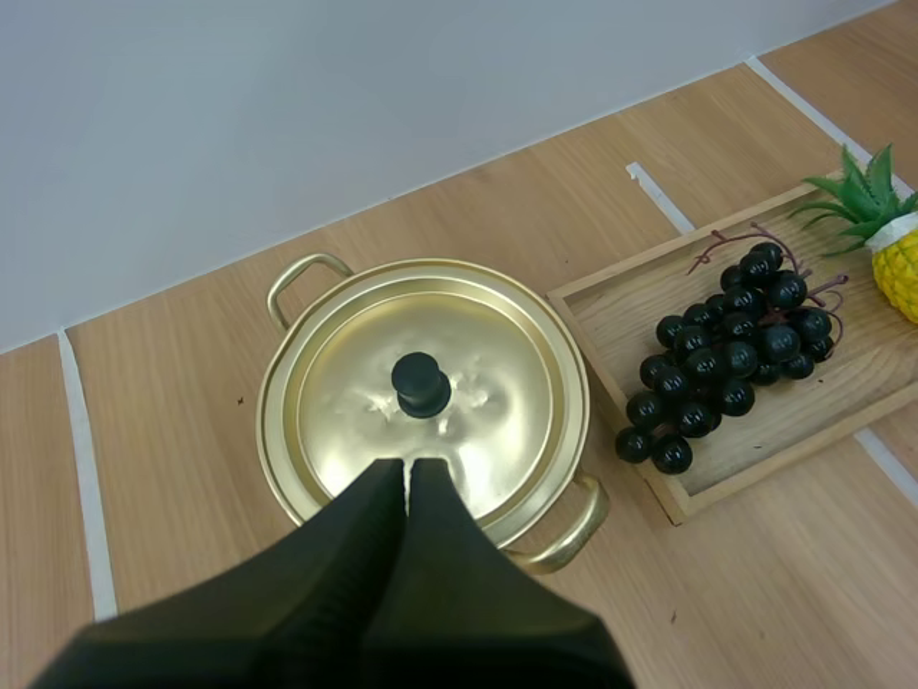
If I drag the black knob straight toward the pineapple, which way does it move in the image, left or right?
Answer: right
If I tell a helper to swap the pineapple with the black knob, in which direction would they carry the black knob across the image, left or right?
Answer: right
